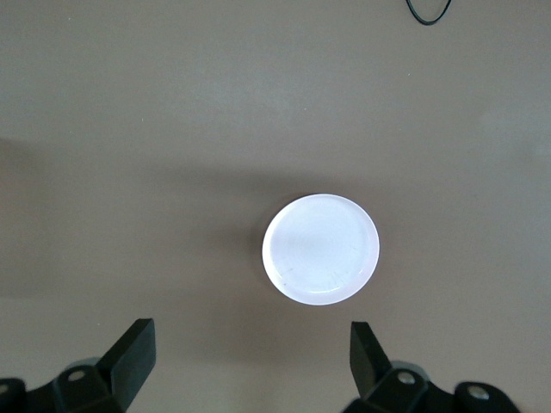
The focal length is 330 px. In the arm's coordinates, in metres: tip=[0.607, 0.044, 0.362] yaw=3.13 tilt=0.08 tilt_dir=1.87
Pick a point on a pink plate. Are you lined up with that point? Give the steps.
Pink plate: pixel (320, 249)
Spot straight below the gripper: (262, 201)
Offset right in the picture ≈ 0.091 m
Offset up in the picture ≈ -0.080 m
Picture right, in the arm's axes = (cos(yaw), sin(yaw)) = (cos(3.13), sin(3.13)) = (-1.000, 0.012)
Picture up, in the arm's axes = (-sin(yaw), cos(yaw)) = (-0.012, -1.000)
Move = offset right × picture right + offset up × picture up = 0.091 × (-1.000, 0.012) + (-0.080) × (-0.012, -1.000) = (-0.090, 0.081) m
Goal = tip + move = (0.607, 0.044) + (-0.090, 0.081) = (0.517, 0.125) m
Distance to move = √((-0.090)² + 0.081²) = 0.121 m
Lined up (within 0.02 m)? 0.121 ≥ 0.02, so no
